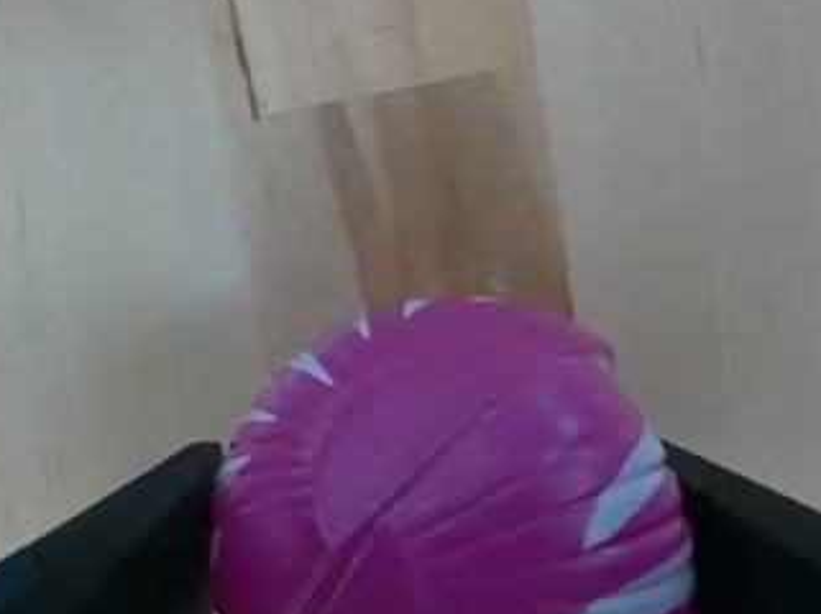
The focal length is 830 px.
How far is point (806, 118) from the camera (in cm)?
10.9
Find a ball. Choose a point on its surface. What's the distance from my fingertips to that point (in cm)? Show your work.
Where the fingertips would meet: pixel (417, 476), depth ≈ 11.0 cm
Ball: pixel (453, 535), depth ≈ 7.4 cm
Forward = object depth - fingertip depth = 7.4 - 11.0 = -3.6 cm
Right of the fingertips ≈ 0.0 cm
Down from the fingertips ≈ -0.1 cm
Straight-line distance = √(forward² + right² + down²) = √((-3.6)² + 0.0² + (-0.1)²) = 3.6 cm
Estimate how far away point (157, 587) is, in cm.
8.0
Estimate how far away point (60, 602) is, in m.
0.064
